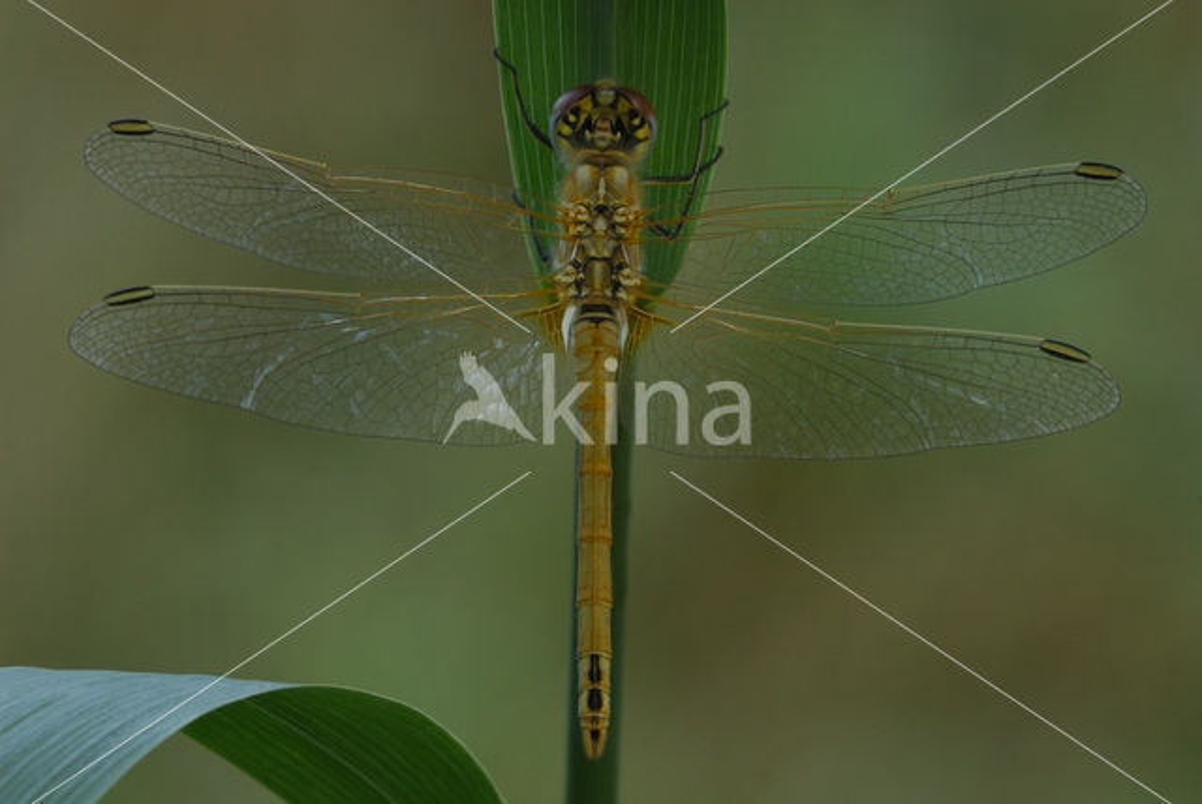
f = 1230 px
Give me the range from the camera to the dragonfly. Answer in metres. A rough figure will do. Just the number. 0.07
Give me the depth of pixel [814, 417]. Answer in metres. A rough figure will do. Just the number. 0.07
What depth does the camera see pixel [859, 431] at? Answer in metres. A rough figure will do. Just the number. 0.07
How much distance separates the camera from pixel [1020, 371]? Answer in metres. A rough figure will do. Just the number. 0.07
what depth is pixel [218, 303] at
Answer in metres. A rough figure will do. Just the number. 0.07
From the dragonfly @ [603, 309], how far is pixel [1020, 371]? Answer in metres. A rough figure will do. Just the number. 0.02
